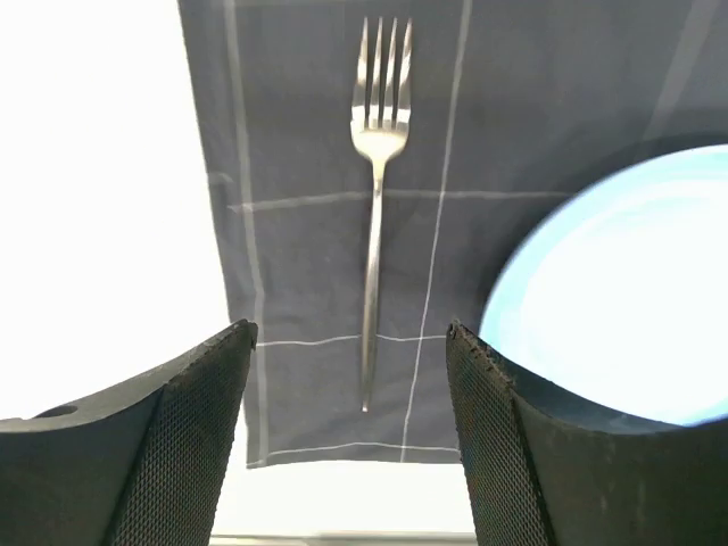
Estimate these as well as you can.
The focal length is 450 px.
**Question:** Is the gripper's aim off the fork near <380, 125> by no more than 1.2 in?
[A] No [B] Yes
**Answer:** [B]

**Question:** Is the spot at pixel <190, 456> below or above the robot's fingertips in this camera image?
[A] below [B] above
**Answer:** [A]

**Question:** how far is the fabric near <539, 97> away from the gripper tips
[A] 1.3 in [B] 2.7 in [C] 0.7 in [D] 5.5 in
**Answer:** [D]

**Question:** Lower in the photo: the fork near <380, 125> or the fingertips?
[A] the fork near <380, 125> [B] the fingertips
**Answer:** [B]

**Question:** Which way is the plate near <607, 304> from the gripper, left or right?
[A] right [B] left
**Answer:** [A]

